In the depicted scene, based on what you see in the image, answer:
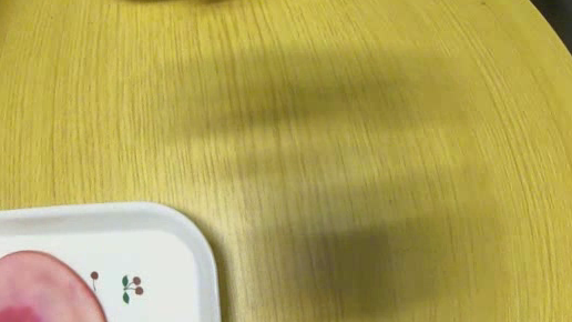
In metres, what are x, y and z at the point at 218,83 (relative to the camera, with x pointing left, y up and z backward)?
(0.032, 0.046, -0.176)

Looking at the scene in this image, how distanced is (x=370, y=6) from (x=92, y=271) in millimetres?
236

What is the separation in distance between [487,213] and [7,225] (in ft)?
0.810

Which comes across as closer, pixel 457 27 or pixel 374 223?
pixel 374 223

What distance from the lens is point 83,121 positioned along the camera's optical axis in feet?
0.546

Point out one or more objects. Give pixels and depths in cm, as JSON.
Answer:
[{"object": "round wooden worktop", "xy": [387, 175], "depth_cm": 16.5}, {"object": "white plate", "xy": [177, 253], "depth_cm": 14.7}]

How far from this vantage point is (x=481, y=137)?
0.177 m

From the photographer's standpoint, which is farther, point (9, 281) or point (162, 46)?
point (162, 46)

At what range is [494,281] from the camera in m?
0.149

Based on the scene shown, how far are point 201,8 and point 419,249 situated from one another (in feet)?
0.644

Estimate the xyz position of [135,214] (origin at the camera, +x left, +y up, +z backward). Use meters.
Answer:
(0.065, -0.026, -0.144)

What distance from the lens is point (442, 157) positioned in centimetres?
17.0

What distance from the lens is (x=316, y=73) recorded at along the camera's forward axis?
0.183 metres

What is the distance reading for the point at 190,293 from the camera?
0.464 ft

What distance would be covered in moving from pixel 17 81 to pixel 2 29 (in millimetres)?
89

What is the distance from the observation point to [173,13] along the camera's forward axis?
7.74 inches

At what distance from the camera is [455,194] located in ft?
0.537

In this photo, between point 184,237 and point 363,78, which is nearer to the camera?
point 184,237
